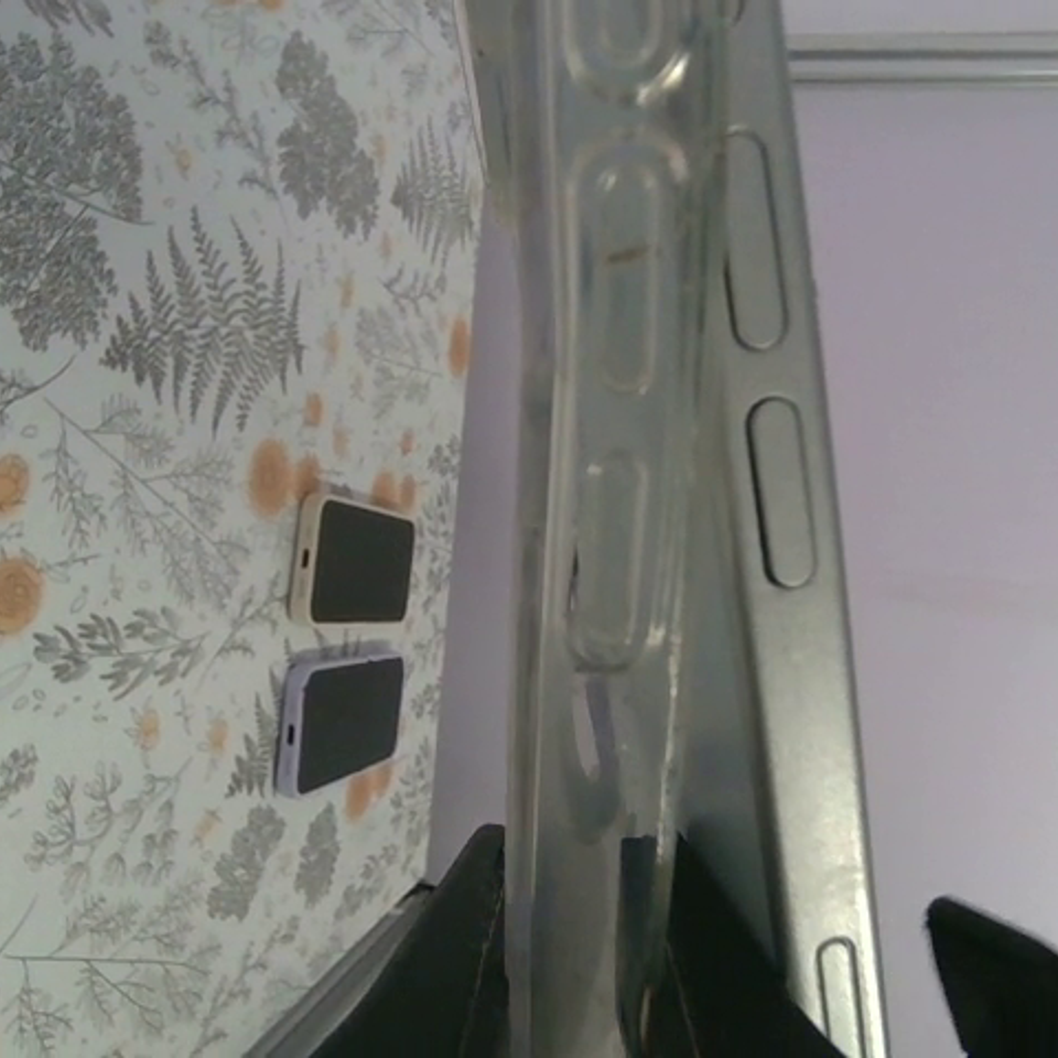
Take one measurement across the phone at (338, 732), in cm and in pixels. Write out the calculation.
Physical size ≈ 7.3 cm
Opposite edges: (333, 782), (346, 659)
Size in the image = √((346 - 333)² + (782 - 659)²) = 124 px
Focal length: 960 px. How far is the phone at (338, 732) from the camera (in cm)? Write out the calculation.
Distance from the camera = focal length · physical size / size in the image = 960 · 7.3 / 124 = 56.5 cm
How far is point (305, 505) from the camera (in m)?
0.528
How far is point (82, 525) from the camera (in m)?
0.363
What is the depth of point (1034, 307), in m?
0.738
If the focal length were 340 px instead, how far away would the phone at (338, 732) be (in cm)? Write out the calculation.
Distance from the camera = focal length · physical size / size in the image = 340 · 7.3 / 124 = 20.0 cm
